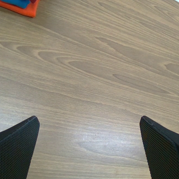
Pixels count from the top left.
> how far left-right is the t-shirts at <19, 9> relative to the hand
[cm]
left 12.8 cm
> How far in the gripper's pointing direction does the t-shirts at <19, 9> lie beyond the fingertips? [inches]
~9.4 in
